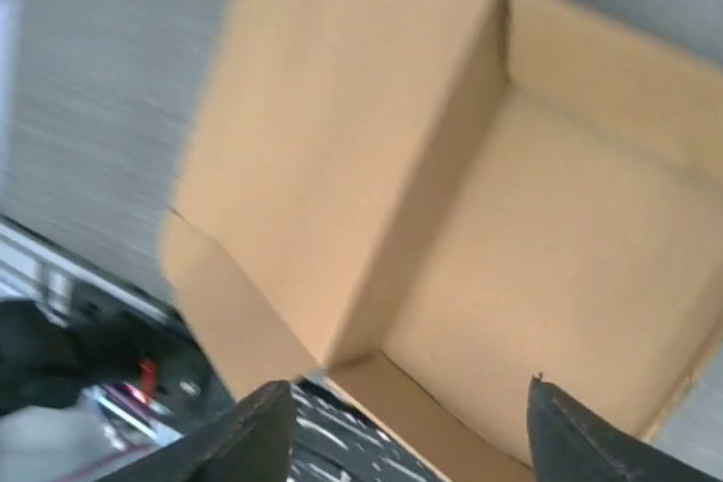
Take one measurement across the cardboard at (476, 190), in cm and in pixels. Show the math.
True size ≈ 26.2 cm
Endpoints: (361, 405), (576, 6)
Size in pixels = √((576 − 361)² + (405 − 6)²) = 453 px
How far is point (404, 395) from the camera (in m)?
0.421
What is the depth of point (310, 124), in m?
0.417
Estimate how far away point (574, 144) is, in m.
0.359
